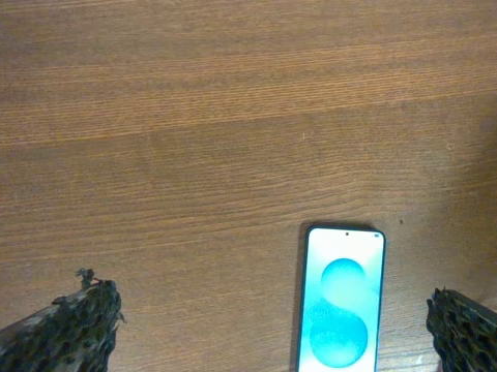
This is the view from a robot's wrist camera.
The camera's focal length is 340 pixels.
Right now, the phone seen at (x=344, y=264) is twenty-three centimetres from the gripper tips.
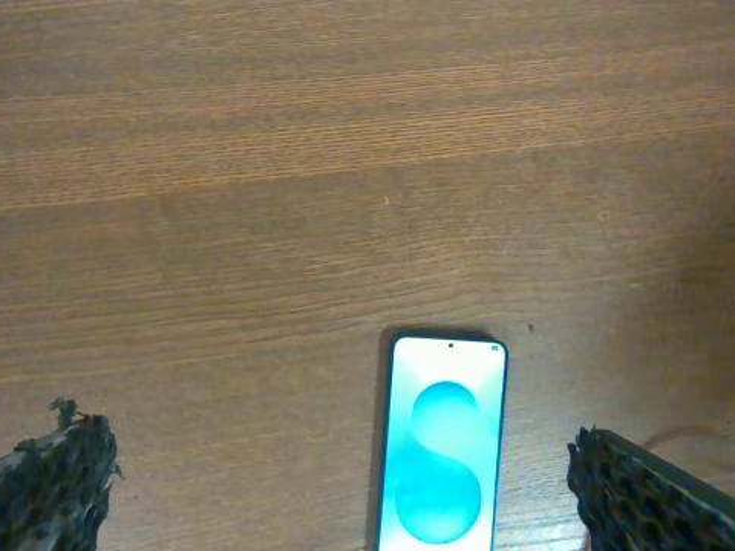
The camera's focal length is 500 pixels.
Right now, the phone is twenty-four centimetres from the gripper tips.
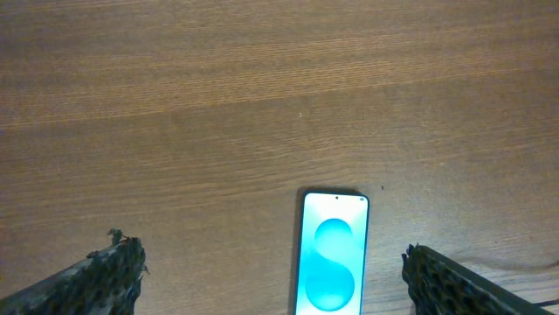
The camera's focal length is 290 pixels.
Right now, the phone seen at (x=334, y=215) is twenty-three centimetres from the gripper tips.
